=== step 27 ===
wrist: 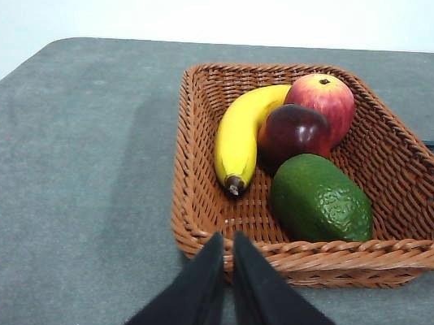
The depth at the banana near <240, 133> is 0.32 m.
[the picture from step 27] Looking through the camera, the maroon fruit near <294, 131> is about 0.30 m away.
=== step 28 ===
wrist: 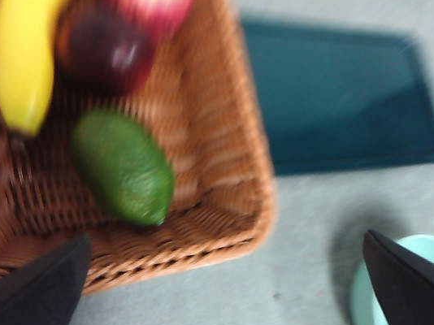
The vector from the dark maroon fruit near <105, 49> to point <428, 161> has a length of 0.37 m.
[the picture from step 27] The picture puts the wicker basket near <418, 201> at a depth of 0.27 m.
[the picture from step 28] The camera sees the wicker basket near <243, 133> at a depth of 0.27 m.
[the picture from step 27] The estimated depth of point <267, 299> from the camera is 0.08 m.
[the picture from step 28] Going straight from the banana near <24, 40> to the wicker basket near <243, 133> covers 0.15 m.
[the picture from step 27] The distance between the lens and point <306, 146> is 0.30 m.
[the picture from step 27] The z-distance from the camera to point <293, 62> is 0.64 m.
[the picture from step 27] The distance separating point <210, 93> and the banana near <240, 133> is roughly 0.12 m.
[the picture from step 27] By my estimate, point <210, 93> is 0.43 m from the camera.
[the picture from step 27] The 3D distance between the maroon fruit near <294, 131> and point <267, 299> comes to 0.23 m.
